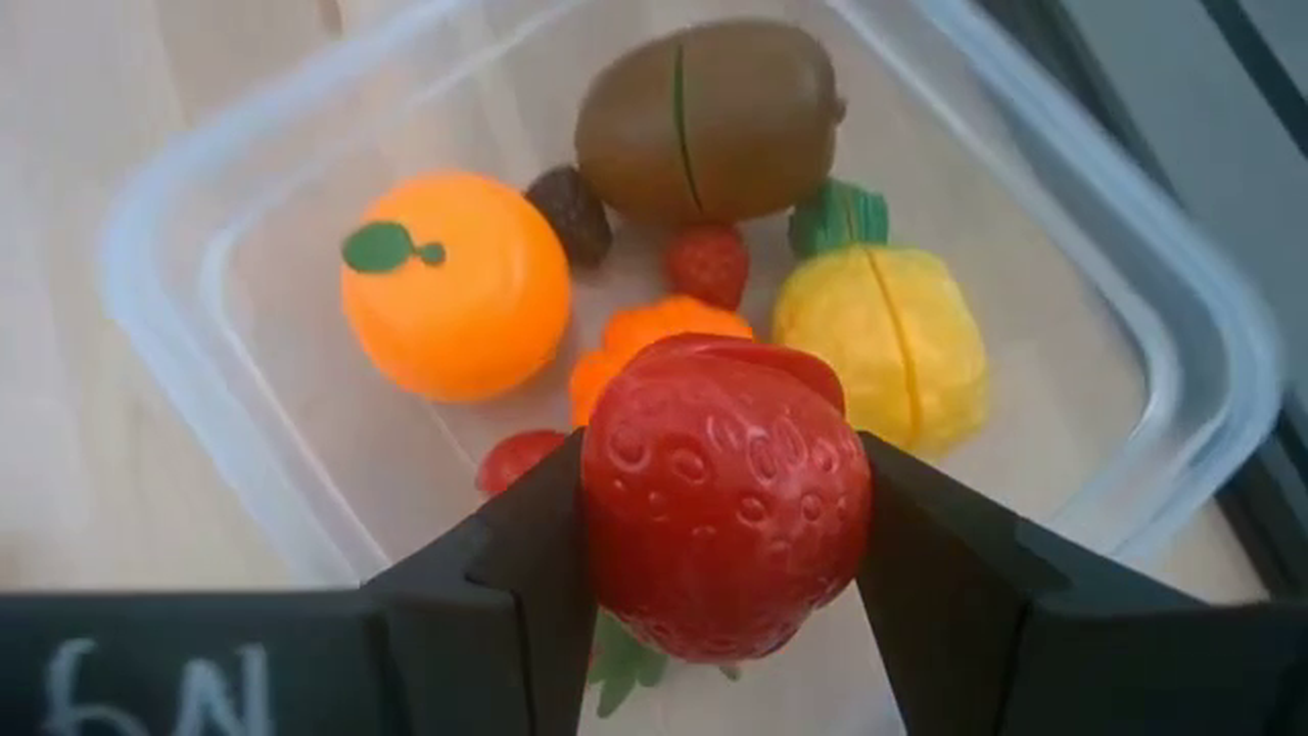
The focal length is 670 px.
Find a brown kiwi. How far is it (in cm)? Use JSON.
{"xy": [710, 115], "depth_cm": 15.0}
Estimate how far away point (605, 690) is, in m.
0.167
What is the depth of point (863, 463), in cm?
8.9
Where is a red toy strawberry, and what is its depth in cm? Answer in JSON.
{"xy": [724, 463], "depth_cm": 8.1}
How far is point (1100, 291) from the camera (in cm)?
20.4
